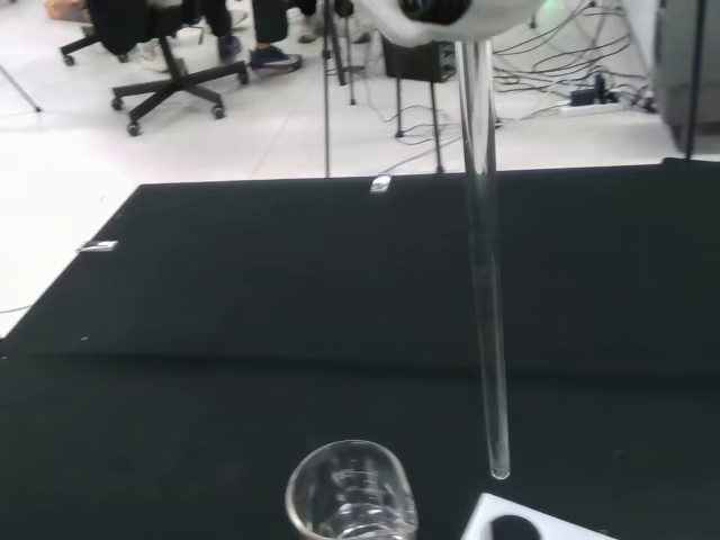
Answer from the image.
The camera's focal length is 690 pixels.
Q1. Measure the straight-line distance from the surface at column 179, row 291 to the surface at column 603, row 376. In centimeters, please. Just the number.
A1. 43.1

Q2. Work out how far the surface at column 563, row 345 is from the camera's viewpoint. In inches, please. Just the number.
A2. 23.1

